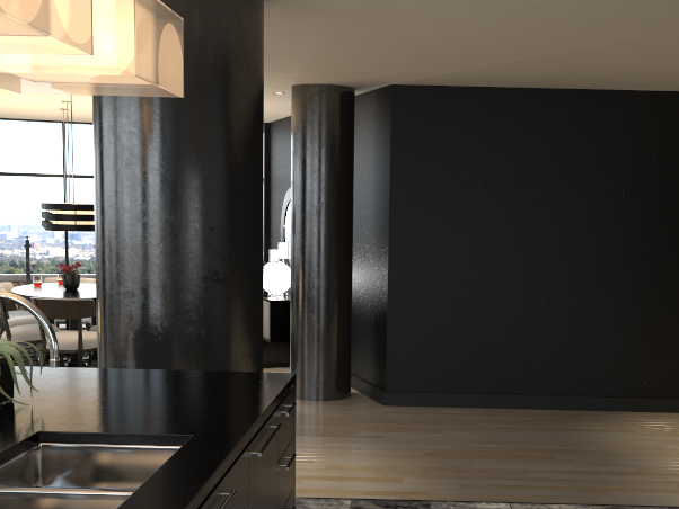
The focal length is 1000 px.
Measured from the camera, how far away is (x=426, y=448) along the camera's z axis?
7008 millimetres

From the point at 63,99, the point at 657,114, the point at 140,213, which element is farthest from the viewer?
the point at 63,99

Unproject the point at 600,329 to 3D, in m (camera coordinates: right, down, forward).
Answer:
(2.24, 0.64, 8.40)

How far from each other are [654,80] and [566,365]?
8.09 feet

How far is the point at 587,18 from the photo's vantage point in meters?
5.40

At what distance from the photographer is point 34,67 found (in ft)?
9.55

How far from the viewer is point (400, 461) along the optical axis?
665 centimetres

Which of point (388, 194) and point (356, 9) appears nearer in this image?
point (356, 9)

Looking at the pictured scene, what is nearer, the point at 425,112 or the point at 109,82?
the point at 109,82

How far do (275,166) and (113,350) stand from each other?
7.71 m

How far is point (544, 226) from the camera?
840cm

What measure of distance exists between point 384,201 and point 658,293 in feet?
8.14

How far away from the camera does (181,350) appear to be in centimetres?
483

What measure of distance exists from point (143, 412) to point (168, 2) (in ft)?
7.78

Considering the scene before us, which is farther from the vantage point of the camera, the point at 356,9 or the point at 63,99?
the point at 63,99

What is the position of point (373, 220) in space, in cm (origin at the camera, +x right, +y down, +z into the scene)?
(31, -30, 890)

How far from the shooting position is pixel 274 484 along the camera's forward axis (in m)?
3.26

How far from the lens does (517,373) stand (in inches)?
334

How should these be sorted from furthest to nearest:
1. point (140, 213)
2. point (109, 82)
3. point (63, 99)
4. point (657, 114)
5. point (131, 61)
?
point (63, 99) > point (657, 114) > point (140, 213) > point (109, 82) > point (131, 61)

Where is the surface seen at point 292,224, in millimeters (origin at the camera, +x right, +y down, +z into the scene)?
(-404, -254, 8870)

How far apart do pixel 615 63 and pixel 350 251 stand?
2960 millimetres

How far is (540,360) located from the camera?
8455mm

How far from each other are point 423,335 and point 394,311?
1.07 ft
